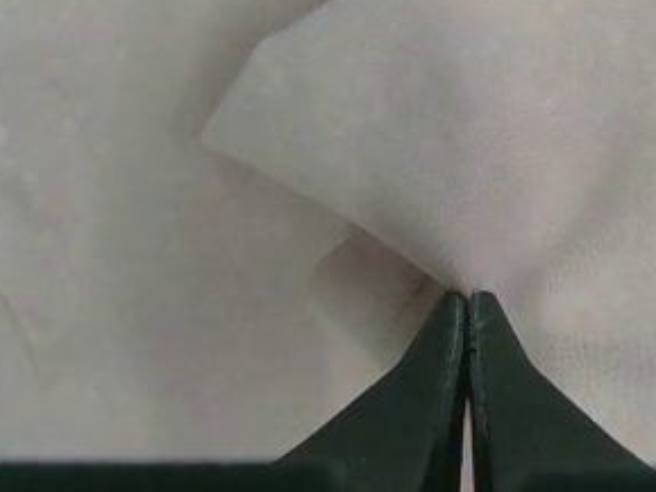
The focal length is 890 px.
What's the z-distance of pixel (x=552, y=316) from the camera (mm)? 189mm
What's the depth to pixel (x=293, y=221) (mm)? 203mm
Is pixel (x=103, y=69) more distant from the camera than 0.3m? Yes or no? no
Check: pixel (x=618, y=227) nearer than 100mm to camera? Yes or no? no
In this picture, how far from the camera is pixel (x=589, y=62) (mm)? 184mm
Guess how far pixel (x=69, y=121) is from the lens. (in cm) 20.7cm
